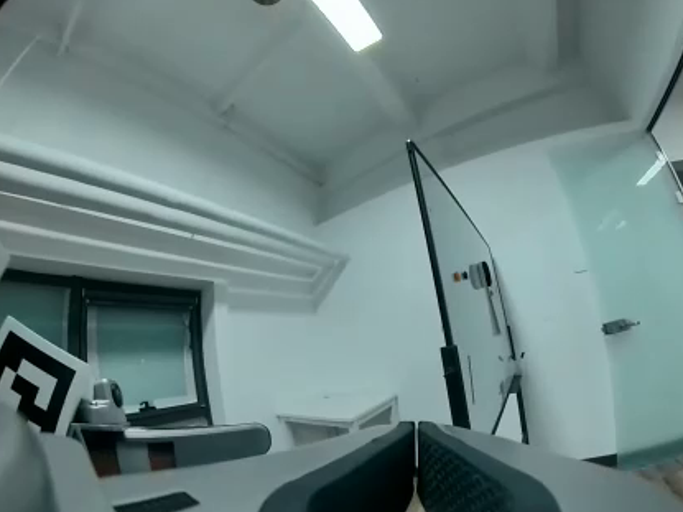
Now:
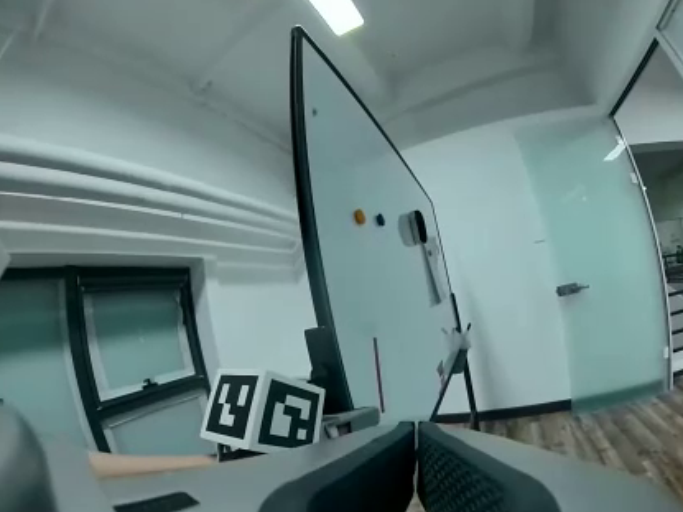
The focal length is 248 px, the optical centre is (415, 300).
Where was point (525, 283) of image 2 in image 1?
[566, 320]
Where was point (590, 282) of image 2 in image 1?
[639, 318]
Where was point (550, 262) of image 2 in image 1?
[593, 295]
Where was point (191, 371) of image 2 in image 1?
[193, 398]
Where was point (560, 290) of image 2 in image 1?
[607, 328]
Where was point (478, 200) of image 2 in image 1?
[509, 226]
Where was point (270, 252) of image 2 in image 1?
[286, 280]
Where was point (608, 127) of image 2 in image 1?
[646, 143]
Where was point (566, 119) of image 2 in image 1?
[602, 136]
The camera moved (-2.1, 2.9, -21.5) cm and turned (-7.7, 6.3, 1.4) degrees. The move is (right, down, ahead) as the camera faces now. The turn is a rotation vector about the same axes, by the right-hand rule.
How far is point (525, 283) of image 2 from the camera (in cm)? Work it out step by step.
Same point in image 1: (566, 320)
Lens distortion: too large to triangulate
Depth: about 181.1 cm
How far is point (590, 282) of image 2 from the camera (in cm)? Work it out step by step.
Same point in image 1: (639, 318)
Lens distortion: too large to triangulate
Depth: about 163.9 cm
